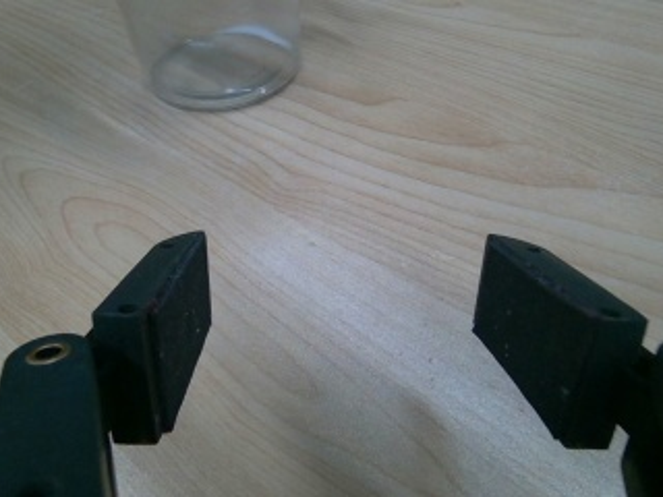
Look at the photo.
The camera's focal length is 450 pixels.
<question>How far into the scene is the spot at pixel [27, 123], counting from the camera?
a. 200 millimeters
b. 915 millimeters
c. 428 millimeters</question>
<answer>a. 200 millimeters</answer>
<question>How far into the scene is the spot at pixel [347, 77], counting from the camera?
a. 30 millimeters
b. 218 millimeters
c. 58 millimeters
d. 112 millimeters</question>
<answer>b. 218 millimeters</answer>
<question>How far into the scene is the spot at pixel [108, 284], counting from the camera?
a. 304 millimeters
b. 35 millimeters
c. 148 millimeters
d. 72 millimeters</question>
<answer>c. 148 millimeters</answer>
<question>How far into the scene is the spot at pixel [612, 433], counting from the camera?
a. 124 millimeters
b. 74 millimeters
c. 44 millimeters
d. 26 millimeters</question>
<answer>b. 74 millimeters</answer>
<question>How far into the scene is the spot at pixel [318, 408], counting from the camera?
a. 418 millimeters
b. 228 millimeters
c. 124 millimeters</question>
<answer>c. 124 millimeters</answer>
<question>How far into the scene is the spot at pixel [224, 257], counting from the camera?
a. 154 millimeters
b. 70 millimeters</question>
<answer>a. 154 millimeters</answer>
